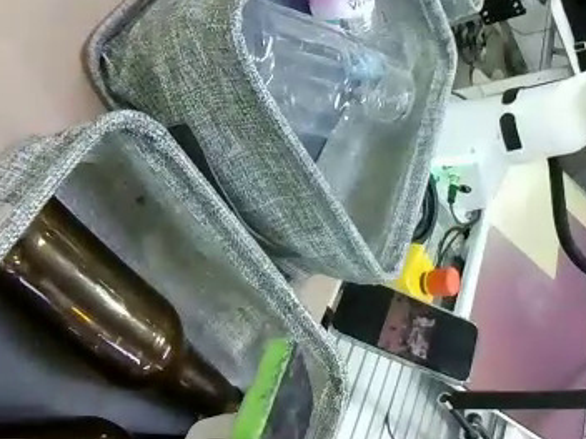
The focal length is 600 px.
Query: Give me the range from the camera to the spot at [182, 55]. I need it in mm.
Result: 295 millimetres, roughly.
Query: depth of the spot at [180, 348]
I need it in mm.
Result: The spot at [180, 348] sits about 305 millimetres away.
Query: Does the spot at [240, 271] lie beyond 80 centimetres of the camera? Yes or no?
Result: no
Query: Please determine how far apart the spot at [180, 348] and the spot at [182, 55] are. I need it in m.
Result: About 0.149 metres, straight-line.
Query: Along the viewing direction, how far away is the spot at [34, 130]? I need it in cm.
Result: Depth: 30.2 centimetres.
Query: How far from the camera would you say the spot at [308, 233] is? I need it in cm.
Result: The depth is 35.5 centimetres.
